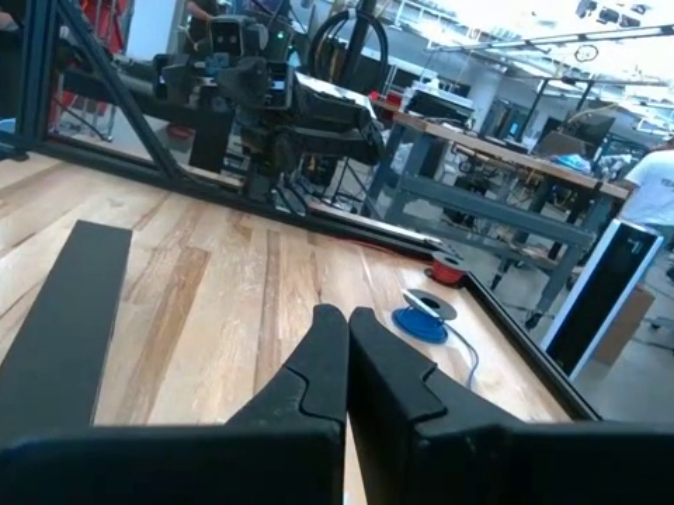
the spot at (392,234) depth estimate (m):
0.86
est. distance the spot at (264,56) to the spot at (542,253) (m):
2.61
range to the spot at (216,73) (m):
0.56
